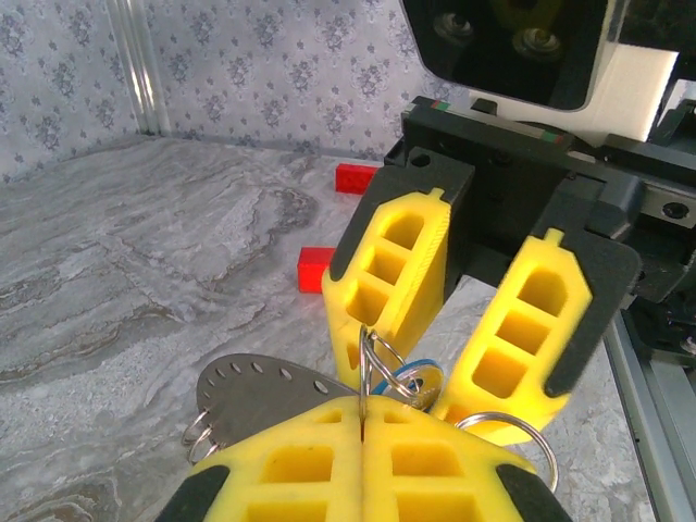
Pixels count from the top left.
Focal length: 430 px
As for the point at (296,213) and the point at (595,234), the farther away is the point at (296,213).
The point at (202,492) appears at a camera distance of 58 mm.
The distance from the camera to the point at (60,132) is 643 mm.
